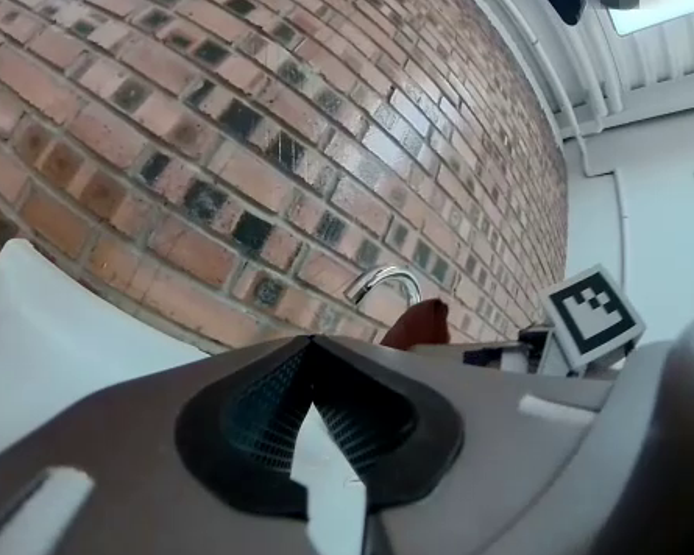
The distance from the camera to the cloth @ (415, 323) is 9.7 in.
The real-world distance between point (306, 279) and point (412, 39) is approximately 24.6 in.
From where the picture was taken, the chrome arched faucet @ (387, 273) is about 11.7 in away.
Looking at point (256, 97) and point (364, 222), the camera sits closer to point (256, 97).
Seen from the camera, point (306, 279) lies at a depth of 13.5 in.
By my estimate, point (320, 10) is 10.7 in from the camera.
